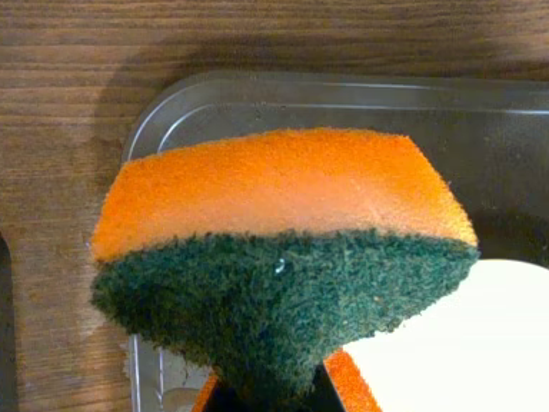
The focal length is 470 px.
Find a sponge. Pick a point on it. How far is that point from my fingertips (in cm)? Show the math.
Where the fingertips would meet: pixel (274, 364), depth: about 9.5 cm
Sponge: pixel (285, 239), depth: about 6.5 cm
Ahead = object depth - fingertip depth = 6.5 - 9.5 = -3.0 cm
Right of the fingertips: about 0.2 cm
Down from the fingertips: about -2.8 cm
Distance = sqrt(ahead^2 + right^2 + down^2) = sqrt((-3.0)^2 + 0.2^2 + (-2.8)^2) = 4.1 cm
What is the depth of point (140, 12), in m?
0.21
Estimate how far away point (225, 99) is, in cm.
21.9
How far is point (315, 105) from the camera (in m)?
0.23
